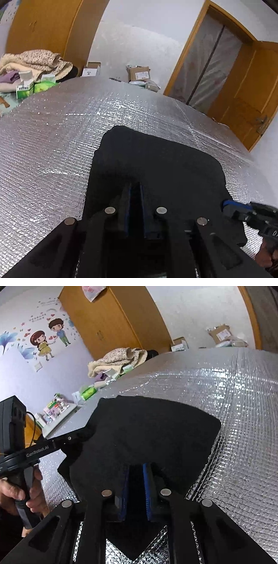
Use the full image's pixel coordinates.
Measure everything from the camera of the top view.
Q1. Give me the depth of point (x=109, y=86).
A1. Looking through the camera, point (x=109, y=86) is about 46.7 cm away.

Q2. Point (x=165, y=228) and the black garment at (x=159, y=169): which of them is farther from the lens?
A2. Comparing how far point (x=165, y=228) and the black garment at (x=159, y=169) are from the camera, the farther is the black garment at (x=159, y=169).

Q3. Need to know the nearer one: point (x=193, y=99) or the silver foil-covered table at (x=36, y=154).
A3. Of the two, point (x=193, y=99) and the silver foil-covered table at (x=36, y=154), the one nearest the camera is the silver foil-covered table at (x=36, y=154).

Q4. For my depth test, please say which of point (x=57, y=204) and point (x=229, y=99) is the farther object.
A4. Between point (x=57, y=204) and point (x=229, y=99), the one lying at greater depth is point (x=229, y=99).

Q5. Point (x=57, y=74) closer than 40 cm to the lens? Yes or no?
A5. No

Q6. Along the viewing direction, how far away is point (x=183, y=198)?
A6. From the lens, point (x=183, y=198) is about 12.7 cm away.

